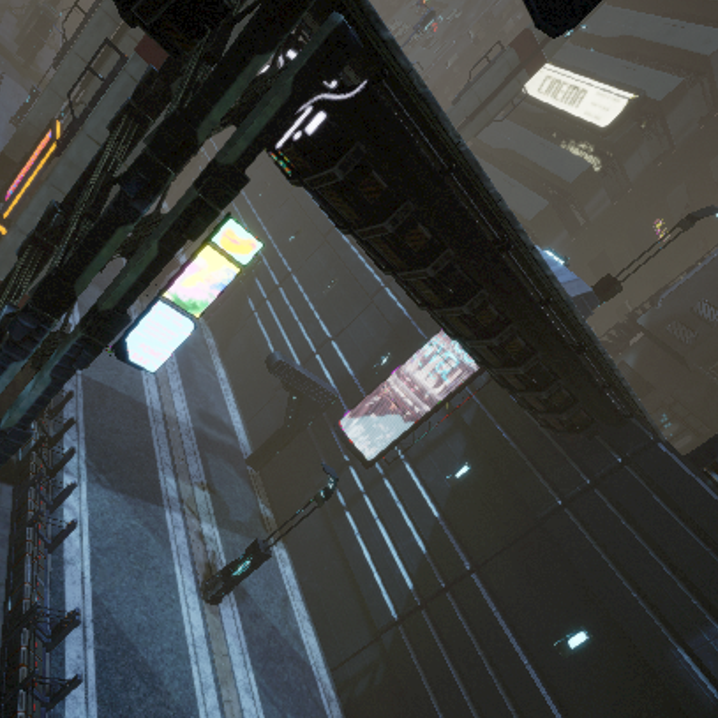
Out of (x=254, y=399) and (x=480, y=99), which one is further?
(x=480, y=99)

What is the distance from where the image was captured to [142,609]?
1337 cm

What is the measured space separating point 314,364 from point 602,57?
98.6ft

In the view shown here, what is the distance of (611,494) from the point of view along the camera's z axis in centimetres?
1540

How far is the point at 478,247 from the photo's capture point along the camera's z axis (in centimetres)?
1036

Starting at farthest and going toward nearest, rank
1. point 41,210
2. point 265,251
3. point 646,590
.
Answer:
point 265,251, point 41,210, point 646,590

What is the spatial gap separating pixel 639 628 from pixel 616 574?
1.29 meters

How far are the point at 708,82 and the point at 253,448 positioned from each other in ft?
111

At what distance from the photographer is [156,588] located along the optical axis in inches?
562

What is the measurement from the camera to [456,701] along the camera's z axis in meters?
14.9

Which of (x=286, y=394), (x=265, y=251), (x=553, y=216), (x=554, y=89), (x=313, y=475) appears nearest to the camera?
(x=313, y=475)

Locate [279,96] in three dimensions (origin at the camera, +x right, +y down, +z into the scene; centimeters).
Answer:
(-116, -361, 809)

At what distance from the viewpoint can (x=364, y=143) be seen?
29.5 feet

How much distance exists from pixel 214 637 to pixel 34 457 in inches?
270

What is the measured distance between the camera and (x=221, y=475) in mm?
21216

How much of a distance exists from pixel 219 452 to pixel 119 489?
6618 millimetres

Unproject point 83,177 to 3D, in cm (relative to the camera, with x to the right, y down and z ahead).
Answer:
(-502, -327, 999)

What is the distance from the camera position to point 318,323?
26012 millimetres

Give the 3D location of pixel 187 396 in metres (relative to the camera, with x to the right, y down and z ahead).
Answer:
(-7.53, 1.66, 23.82)

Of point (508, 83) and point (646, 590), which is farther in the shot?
point (508, 83)

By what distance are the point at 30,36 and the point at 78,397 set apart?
3885 cm

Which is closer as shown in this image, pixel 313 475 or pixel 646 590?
pixel 646 590

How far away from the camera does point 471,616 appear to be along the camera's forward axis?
15789mm
